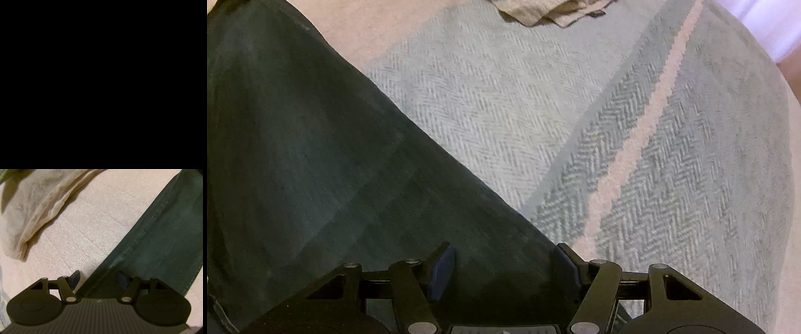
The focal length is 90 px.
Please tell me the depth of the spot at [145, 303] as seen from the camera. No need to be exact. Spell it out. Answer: Two inches
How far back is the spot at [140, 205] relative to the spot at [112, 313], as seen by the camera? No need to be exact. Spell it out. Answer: Three inches
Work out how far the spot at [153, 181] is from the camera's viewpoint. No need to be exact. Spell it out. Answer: Five inches
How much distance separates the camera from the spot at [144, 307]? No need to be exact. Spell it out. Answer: Two inches
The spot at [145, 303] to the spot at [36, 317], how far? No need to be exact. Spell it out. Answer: Three inches
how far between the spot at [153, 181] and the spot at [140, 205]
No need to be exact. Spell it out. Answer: Three inches
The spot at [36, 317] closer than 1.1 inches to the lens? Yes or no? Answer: No
